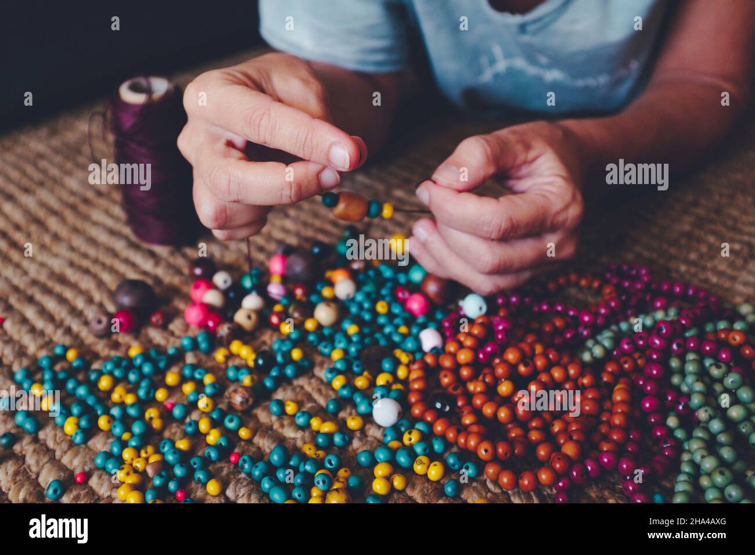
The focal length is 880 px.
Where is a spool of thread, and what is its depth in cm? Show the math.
Location: (158, 148)
Edge pixels: (140, 77), (168, 243)
Apparent span = sqrt((168 - 140)**2 + (243 - 77)**2) = 168 px
True span ~ 11.5 cm
Distance = focal length * true span / apparent span = 880 * 11.5 / 168 = 60.2 cm
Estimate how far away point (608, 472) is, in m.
0.491
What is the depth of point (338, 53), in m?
0.618
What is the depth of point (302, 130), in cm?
46.5
